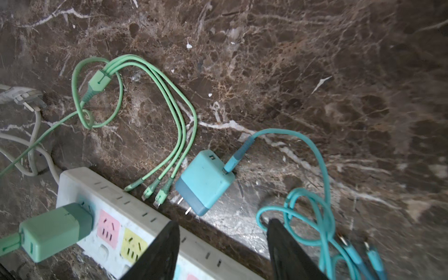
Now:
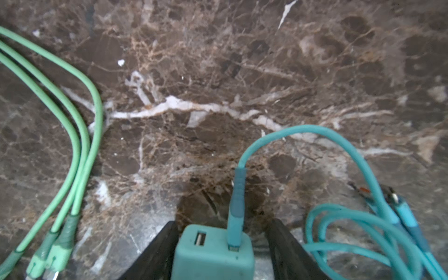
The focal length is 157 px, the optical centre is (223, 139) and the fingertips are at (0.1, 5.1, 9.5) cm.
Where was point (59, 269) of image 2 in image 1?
[161, 202]
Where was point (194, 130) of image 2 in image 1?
[241, 144]
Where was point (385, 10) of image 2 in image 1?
[403, 96]
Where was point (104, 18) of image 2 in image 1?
[207, 68]
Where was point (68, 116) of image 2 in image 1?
[178, 117]
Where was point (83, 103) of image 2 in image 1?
[186, 112]
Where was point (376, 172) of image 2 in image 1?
[364, 212]
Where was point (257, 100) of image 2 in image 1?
[285, 136]
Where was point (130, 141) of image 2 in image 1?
[204, 139]
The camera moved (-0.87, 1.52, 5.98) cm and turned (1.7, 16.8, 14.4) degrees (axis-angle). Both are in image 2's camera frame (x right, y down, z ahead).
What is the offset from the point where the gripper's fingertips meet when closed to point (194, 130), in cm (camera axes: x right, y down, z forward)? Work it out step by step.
Same point in image 1: (241, 144)
Lens distortion: small, but non-square pixels can throw off triangulation
Depth by eye ≈ 9.6 cm
Right of the camera = (x - centre x) * depth / focal length = (194 - 223) * 9.6 / 157 = -1.8 cm
Down from the camera = (y - centre y) * depth / focal length = (130 - 139) * 9.6 / 157 = -0.6 cm
Offset = (right, down, depth) - fingertips = (-1.8, -0.6, 9.6) - (0.1, 5.1, 9.5) = (-1.9, -5.7, 0.1) cm
Between the fingers? no
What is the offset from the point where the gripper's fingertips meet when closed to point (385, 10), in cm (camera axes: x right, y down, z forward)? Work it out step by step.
Same point in image 1: (403, 96)
Lens distortion: small
Without the rotation = (403, 96) rotated by (-1.7, -16.8, -14.4) degrees = (310, 81)
Disparity in x = 310 - 385 = -75 px
Pixels from centre = 310 - 223 = 87 px
Depth = (focal length * move right - pixels from centre * move ahead) / disparity = (157 * (-0.87) - 87 * 5.98) / (-75) = (-136.59 - 520.26) / (-75) = -656.85 / (-75) = 8.8 cm
Right of the camera ≈ 9.1 cm
Down from the camera ≈ -6.7 cm
Offset = (right, down, depth) - fingertips = (9.1, -6.7, 8.8) - (0.1, 5.1, 9.5) = (9.0, -11.8, -0.7) cm
Between the fingers? no
